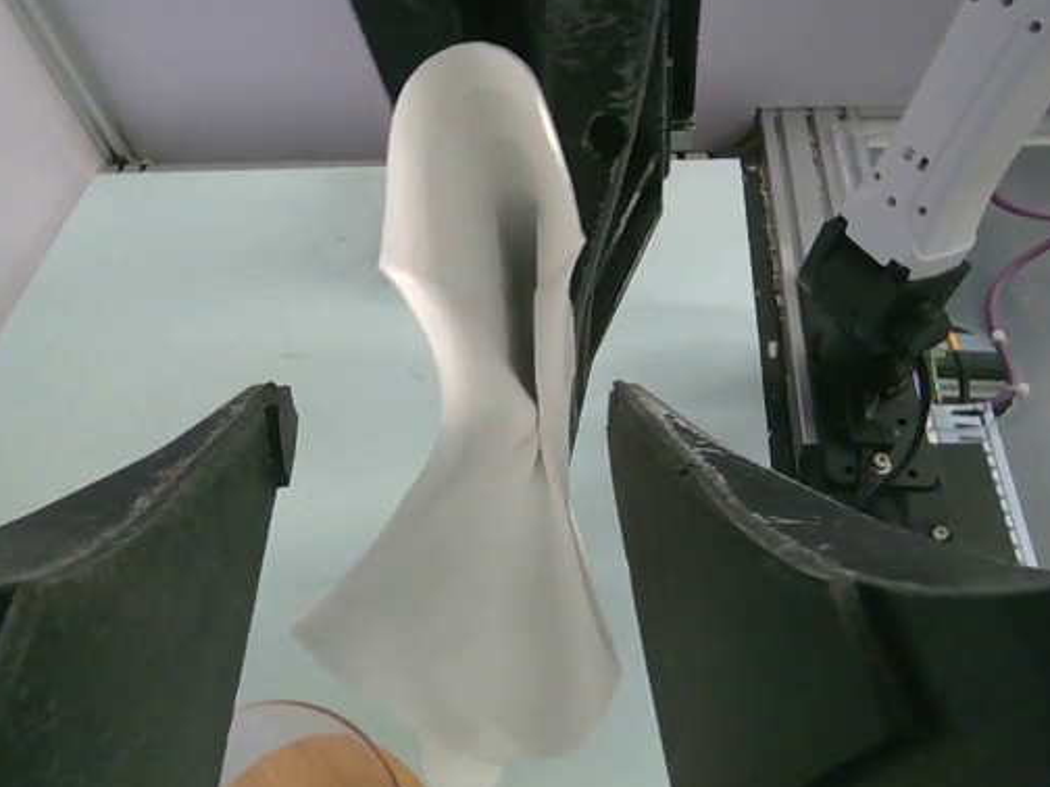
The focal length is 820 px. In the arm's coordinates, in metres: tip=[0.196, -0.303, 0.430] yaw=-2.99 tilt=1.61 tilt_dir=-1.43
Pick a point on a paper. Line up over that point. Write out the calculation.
Paper: at (467, 623)
Spot straight below the gripper: (442, 402)
Gap right in the image ≈ -0.001 m
Gap up in the image ≈ -0.027 m
Image right, in the arm's axes = (cos(yaw), sin(yaw)) = (cos(-2.99), sin(-2.99)) = (-0.989, -0.151)
Image up, in the arm's axes = (-sin(yaw), cos(yaw)) = (0.151, -0.989)
Move = gap right × image right + gap up × image up = -0.001 × (-0.989, -0.151) + (-0.027) × (0.151, -0.989) = (-0.003, 0.027) m
Target = tip + move = (0.196, -0.303) + (-0.003, 0.027) = (0.193, -0.276) m
Distance to move = √((-0.003)² + 0.027²) = 0.027 m
Already lined up (within 0.02 m)? 0.027 ≥ 0.02, so no
